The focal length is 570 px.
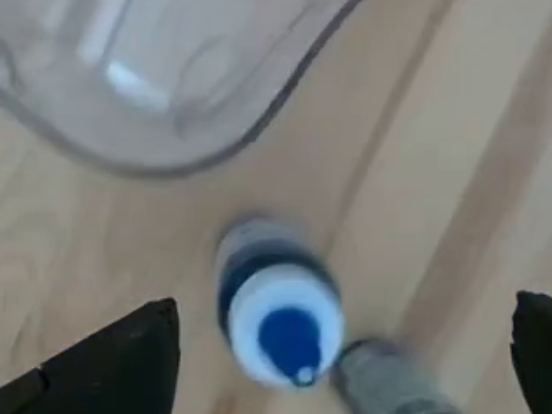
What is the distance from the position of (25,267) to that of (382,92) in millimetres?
159

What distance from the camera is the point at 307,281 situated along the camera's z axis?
0.147m

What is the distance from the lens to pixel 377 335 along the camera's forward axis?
0.247m

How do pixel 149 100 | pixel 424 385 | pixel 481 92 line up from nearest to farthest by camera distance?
1. pixel 424 385
2. pixel 149 100
3. pixel 481 92

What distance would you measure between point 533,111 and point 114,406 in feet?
0.749

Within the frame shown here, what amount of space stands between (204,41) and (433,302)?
0.483ft

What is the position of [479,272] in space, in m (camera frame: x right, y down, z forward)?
(0.091, 0.029, 0.251)

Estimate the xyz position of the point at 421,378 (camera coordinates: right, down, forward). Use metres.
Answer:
(0.054, 0.063, 0.208)

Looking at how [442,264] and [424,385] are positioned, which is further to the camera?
[442,264]

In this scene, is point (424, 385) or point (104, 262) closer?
point (424, 385)

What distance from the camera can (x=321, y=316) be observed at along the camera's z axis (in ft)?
0.469

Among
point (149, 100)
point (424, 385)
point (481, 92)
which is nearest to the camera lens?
point (424, 385)

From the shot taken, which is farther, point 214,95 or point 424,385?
point 214,95

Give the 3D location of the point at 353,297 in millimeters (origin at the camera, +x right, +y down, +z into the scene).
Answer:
(33, 39, 243)

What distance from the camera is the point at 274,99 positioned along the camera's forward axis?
0.751 ft

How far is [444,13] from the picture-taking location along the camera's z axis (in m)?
0.236

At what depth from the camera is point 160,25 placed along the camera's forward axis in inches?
8.63

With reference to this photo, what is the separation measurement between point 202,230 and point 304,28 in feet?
0.297

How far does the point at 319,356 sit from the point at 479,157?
14.4 cm

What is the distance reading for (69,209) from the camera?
0.222 m

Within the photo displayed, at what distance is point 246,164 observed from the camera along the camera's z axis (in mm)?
230

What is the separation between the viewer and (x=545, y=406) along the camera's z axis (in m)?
0.091
